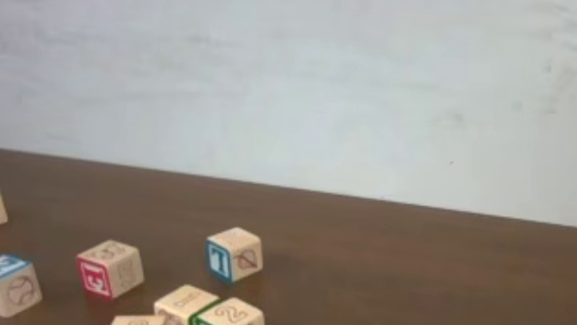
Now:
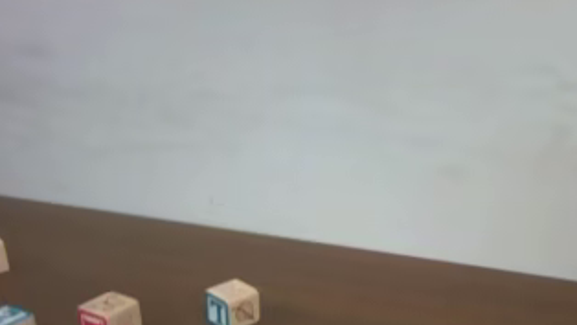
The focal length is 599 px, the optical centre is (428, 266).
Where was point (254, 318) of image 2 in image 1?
[257, 266]
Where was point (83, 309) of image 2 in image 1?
[82, 258]
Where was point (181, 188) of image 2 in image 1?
[179, 138]
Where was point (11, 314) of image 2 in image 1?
[10, 263]
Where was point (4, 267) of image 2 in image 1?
[2, 218]
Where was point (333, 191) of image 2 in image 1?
[335, 139]
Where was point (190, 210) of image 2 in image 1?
[189, 160]
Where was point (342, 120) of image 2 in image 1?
[343, 64]
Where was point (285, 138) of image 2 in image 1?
[285, 84]
